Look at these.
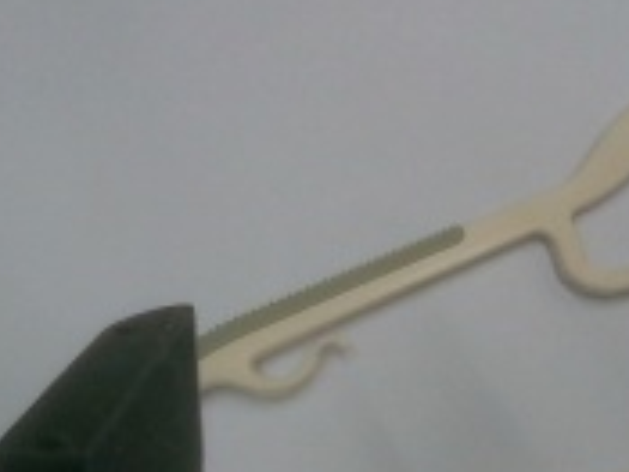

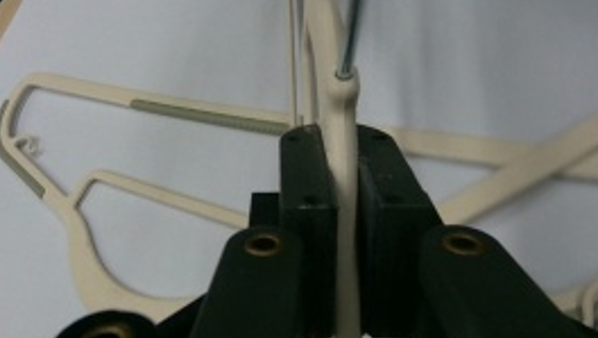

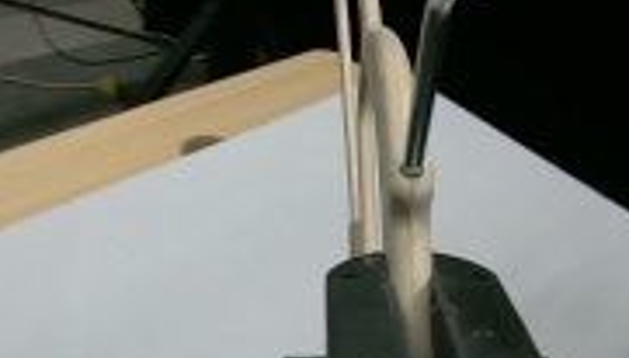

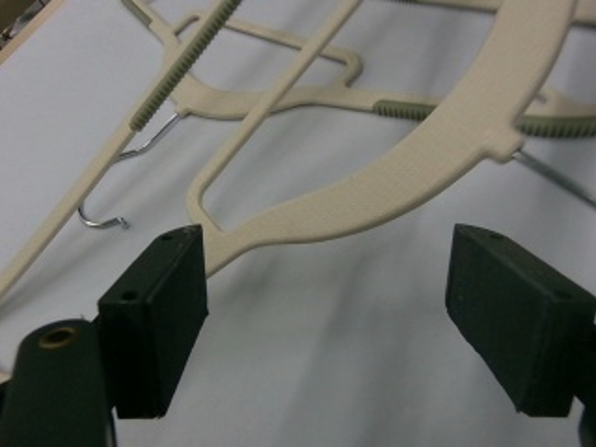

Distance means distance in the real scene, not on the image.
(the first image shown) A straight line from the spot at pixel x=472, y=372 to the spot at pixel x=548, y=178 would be 0.065m long.
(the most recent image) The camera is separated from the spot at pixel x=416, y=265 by 0.145m.
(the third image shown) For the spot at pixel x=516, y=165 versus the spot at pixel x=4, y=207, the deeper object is the spot at pixel x=516, y=165.
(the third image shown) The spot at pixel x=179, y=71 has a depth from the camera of 1.689m.
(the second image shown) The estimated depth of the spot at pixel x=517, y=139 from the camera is 0.203m.
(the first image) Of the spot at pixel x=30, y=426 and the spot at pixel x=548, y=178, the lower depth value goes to the spot at pixel x=30, y=426.
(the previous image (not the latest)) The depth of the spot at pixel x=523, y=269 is 0.582m.
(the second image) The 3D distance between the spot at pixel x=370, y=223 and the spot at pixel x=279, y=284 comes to 0.023m.
